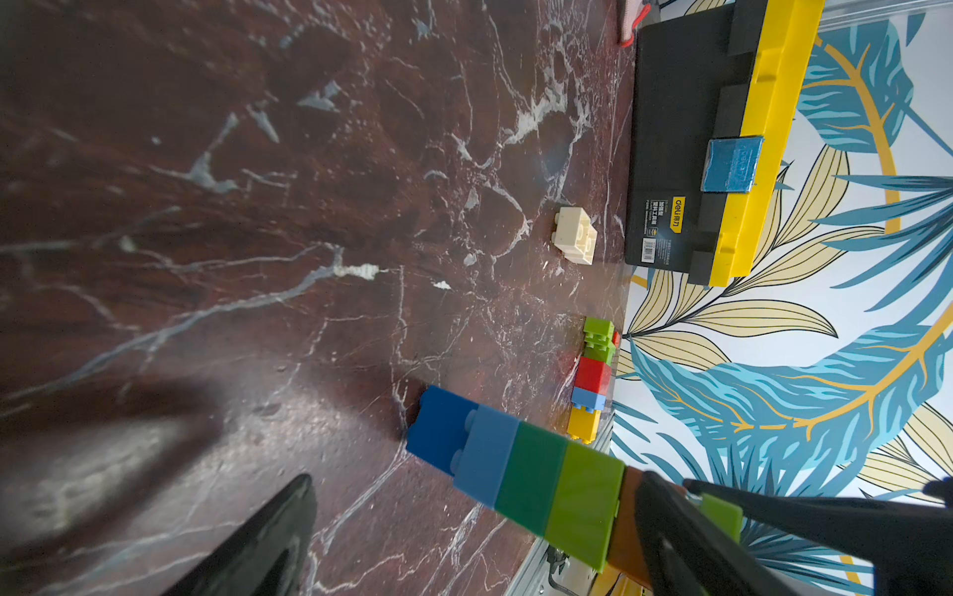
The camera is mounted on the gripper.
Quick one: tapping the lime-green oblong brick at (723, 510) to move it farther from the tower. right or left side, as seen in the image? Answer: Left
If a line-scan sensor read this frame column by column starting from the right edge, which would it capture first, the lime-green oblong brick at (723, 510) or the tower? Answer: The lime-green oblong brick
